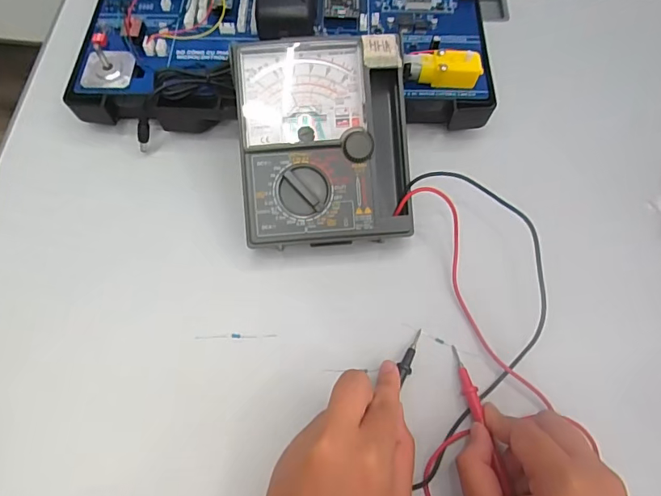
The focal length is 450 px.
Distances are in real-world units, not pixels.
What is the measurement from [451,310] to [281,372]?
0.131m

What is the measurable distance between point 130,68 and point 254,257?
0.641ft

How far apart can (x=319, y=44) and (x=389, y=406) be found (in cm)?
25.5

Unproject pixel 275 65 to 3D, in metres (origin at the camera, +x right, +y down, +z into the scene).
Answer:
(-0.040, -0.132, 0.330)

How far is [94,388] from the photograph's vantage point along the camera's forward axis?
1.044 feet

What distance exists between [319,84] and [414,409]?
24.0 cm

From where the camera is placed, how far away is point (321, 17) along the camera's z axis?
1.336 ft

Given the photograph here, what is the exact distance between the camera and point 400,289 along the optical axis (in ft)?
1.127

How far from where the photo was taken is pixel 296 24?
379 millimetres

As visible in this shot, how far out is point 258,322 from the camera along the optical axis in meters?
0.334

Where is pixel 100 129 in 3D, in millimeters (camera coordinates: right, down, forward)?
(-202, -104, 399)

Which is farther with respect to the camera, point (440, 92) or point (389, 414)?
point (440, 92)

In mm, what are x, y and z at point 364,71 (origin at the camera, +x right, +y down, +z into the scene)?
(25, -127, 326)

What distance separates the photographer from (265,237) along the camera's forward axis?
1.075 ft

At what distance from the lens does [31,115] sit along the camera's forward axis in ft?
1.332

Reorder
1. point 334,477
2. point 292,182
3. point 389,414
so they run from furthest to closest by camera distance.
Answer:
point 292,182
point 389,414
point 334,477

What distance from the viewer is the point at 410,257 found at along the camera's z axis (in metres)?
0.354

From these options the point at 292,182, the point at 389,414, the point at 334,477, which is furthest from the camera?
the point at 292,182

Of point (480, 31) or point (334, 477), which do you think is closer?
point (334, 477)

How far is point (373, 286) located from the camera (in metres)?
0.345

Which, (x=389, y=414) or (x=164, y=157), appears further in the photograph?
(x=164, y=157)

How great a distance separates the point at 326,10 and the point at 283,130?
0.462ft

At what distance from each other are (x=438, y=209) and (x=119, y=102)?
275 millimetres
